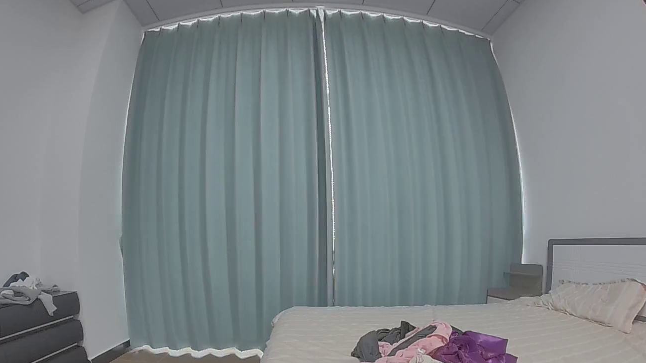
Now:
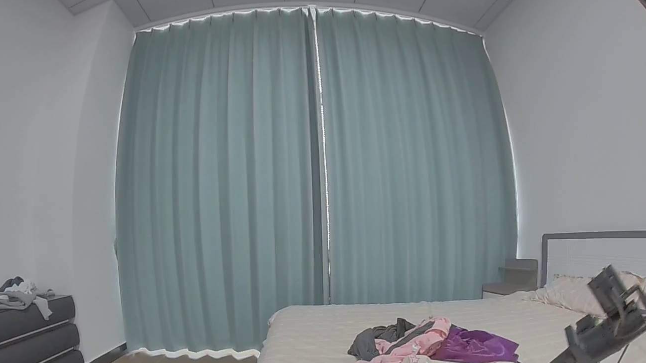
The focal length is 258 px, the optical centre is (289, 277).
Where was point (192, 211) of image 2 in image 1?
[198, 211]
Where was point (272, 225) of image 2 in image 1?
[278, 226]
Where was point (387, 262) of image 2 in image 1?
[392, 265]
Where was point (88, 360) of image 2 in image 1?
[91, 356]
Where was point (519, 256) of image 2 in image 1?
[524, 261]
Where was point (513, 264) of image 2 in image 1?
[518, 269]
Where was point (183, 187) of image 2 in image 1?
[190, 186]
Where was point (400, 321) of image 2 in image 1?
[404, 324]
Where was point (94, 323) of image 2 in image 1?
[98, 319]
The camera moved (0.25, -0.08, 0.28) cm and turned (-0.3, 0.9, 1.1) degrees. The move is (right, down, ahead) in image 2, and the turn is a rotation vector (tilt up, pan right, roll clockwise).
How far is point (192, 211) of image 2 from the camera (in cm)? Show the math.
Match in image 1: (198, 211)
Lens distortion: small
With the camera's turn undone = (198, 211) rotated by (0.3, -0.9, -1.1) degrees = (192, 211)
Disparity in x = 192 − 192 = 0 px, too small to triangulate
Depth ≈ 177.3 cm
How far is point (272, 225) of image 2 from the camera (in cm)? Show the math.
Match in image 1: (278, 226)
Lens distortion: small
With the camera's turn undone = (278, 226) rotated by (0.3, -0.9, -1.1) degrees = (273, 225)
Disparity in x = 273 − 272 = 1 px, too small to triangulate
Depth ≈ 177.4 cm
